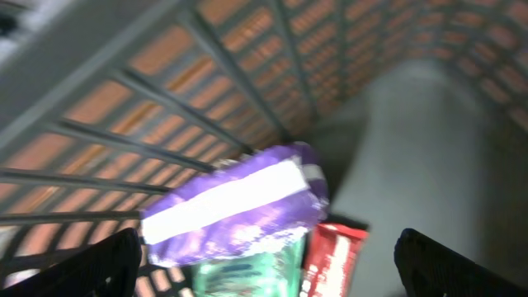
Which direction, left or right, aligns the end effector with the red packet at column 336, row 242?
Right.
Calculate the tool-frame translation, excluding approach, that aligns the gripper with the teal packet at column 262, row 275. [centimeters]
Left: 0.2 centimeters, then down: 14.2 centimeters.
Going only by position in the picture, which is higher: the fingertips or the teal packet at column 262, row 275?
The fingertips.
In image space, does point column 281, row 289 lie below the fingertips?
Yes.
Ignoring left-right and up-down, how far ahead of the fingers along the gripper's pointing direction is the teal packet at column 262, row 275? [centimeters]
Around 10.0 centimeters.
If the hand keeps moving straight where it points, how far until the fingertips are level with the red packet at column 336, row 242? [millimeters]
Around 131 millimeters.
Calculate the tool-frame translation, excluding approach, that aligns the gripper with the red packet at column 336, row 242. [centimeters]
Right: 7.2 centimeters, then down: 13.2 centimeters.
